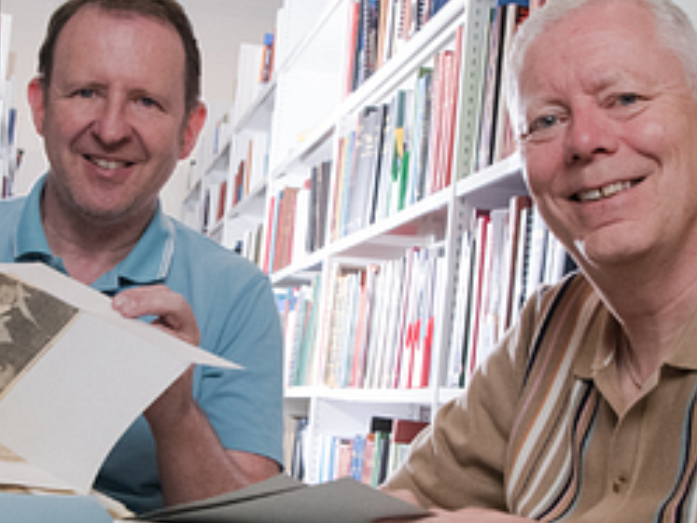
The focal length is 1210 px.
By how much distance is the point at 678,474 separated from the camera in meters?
1.04

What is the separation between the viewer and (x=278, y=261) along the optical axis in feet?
15.9

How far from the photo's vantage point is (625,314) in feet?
4.00

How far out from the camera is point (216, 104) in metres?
8.90

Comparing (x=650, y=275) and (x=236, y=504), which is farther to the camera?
(x=650, y=275)

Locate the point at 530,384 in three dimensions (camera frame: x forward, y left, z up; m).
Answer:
(1.32, -0.20, -0.13)

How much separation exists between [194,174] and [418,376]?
5714mm

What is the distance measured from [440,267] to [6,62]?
5737 mm

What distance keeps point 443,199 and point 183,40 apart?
3.14 feet

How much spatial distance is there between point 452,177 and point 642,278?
1367mm

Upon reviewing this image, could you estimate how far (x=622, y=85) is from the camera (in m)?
1.22

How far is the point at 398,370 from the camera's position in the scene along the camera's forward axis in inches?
115

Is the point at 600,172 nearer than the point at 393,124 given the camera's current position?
Yes

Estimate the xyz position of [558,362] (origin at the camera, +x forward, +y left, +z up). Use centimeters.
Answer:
(130, -22, -11)

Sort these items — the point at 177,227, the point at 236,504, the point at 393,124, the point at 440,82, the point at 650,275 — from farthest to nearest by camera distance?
1. the point at 393,124
2. the point at 440,82
3. the point at 177,227
4. the point at 650,275
5. the point at 236,504

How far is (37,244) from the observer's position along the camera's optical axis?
62.9 inches

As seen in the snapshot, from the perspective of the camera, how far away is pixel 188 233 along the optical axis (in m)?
1.72

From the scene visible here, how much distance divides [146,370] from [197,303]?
651 mm

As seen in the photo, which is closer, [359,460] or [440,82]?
[440,82]

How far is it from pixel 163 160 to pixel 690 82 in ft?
2.41

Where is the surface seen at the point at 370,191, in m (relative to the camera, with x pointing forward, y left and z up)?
(3.34, -0.06, 0.19)

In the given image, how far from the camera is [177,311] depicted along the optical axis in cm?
118

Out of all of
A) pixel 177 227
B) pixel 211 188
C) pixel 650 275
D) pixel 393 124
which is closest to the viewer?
pixel 650 275
